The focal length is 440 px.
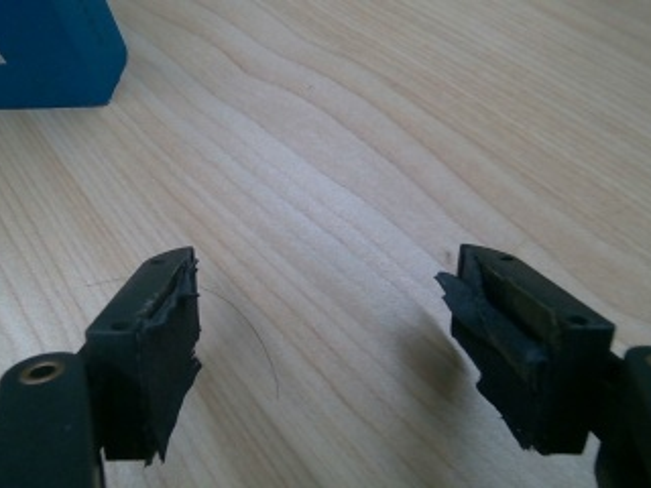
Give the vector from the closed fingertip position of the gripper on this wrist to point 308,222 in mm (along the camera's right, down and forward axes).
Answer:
(-5, -13, 15)

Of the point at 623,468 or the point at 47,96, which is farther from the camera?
the point at 47,96

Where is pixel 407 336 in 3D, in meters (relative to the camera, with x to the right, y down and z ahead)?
(0.020, 0.023, 0.113)

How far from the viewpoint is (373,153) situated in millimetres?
141

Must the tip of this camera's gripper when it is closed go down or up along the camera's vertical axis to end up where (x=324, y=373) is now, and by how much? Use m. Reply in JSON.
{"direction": "down", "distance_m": 0.025}

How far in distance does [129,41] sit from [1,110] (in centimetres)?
5.2

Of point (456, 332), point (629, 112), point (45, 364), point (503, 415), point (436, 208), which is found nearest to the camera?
point (45, 364)

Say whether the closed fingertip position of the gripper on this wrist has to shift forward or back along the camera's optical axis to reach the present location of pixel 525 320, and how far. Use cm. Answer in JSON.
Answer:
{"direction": "back", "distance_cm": 3.7}

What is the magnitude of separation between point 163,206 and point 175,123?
0.110 ft

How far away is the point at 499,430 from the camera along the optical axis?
103 mm

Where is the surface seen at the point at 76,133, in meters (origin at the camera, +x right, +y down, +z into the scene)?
(-0.083, -0.037, 0.140)

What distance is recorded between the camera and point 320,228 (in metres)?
0.127

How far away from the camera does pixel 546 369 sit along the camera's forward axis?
69 millimetres

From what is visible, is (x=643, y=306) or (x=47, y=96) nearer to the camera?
(x=643, y=306)

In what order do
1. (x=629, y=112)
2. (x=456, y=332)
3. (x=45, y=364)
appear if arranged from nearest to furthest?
(x=45, y=364)
(x=456, y=332)
(x=629, y=112)

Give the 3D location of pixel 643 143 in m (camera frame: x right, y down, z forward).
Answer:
(0.100, -0.032, 0.147)

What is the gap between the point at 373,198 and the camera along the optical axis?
5.22 inches

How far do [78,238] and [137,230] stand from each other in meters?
0.017

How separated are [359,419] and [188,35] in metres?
0.149

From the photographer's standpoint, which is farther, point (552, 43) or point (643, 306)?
point (552, 43)

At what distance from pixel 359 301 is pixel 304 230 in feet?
0.085

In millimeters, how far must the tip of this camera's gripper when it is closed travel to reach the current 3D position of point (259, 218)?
28

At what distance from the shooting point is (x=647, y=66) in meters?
0.165

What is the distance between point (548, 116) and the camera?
0.151 meters

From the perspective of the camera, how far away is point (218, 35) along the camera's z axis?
0.547 feet

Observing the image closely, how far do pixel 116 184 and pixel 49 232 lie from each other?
0.024 metres

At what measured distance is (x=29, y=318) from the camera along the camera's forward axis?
0.358 ft
